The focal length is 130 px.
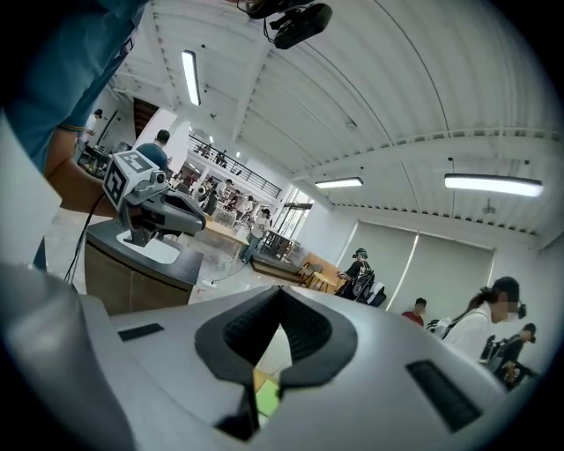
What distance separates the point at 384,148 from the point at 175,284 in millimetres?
2423

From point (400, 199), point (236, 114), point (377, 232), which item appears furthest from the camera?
point (377, 232)

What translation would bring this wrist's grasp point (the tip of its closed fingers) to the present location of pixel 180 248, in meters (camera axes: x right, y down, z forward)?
(-0.786, 0.131, 0.772)

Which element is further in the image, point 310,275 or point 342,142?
point 310,275

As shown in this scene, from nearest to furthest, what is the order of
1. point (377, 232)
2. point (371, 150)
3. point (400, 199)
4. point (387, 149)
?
point (387, 149) → point (371, 150) → point (400, 199) → point (377, 232)

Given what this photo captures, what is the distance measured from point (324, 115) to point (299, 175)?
184.3 cm

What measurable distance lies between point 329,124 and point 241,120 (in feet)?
5.25

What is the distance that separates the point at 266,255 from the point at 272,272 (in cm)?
78.3

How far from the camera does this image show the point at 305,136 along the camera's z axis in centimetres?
195.2

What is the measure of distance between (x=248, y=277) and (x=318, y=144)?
2.83 metres

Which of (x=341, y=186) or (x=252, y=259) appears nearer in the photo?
(x=341, y=186)

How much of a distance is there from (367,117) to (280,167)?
8.148 feet

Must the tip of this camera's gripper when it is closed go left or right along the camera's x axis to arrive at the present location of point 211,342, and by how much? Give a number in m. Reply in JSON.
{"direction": "left", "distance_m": 0.029}

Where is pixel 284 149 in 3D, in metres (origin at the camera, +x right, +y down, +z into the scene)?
(0.029, -1.595, 2.591)

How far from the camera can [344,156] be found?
1.96 meters

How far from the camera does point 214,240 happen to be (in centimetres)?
321.9

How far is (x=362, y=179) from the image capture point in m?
2.24

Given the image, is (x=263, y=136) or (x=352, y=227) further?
(x=352, y=227)

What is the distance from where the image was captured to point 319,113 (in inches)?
54.14

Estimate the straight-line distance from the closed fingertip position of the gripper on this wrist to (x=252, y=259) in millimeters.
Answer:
3554

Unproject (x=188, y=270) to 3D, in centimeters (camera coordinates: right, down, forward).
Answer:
(-58.7, 28.4, 70.6)

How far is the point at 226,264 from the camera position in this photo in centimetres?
240.6

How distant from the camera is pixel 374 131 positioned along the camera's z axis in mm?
1211

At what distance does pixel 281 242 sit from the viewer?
455.4cm

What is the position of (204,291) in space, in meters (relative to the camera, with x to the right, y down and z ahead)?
(-1.061, 0.901, 1.564)

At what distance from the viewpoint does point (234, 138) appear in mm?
2634

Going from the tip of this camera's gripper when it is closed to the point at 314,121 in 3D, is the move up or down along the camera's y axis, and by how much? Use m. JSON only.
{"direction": "up", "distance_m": 1.486}
